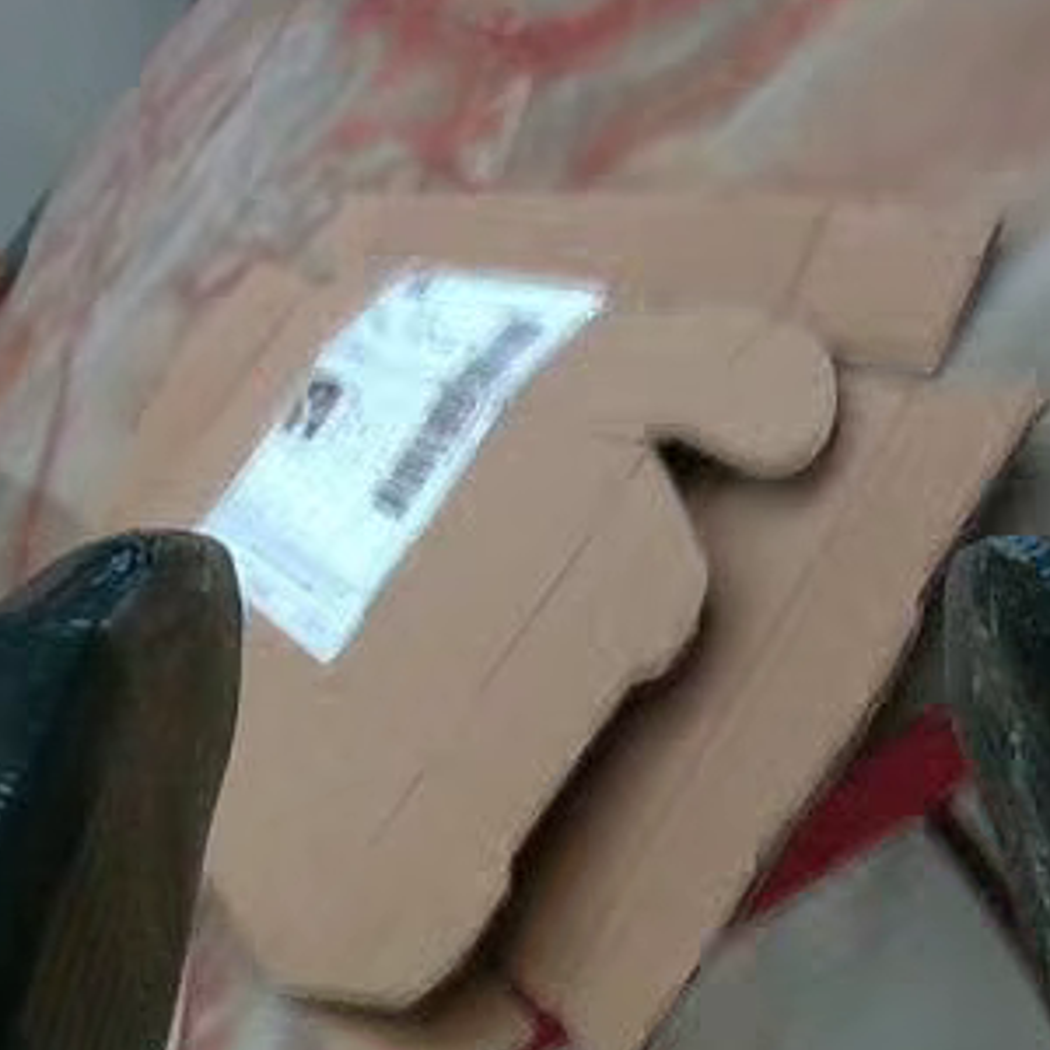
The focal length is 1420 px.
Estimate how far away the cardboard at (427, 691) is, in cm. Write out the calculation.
Physical size ≈ 13.2 cm
Edges: (250, 946), (690, 314)
Apparent size = √((690 - 250)² + (946 - 314)²) = 770 px
Distance = focal length × physical size / apparent size = 1420 × 13.2 / 770 = 24.3 cm
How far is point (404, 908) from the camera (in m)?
0.216
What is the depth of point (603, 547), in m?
0.228
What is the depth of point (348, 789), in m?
0.246
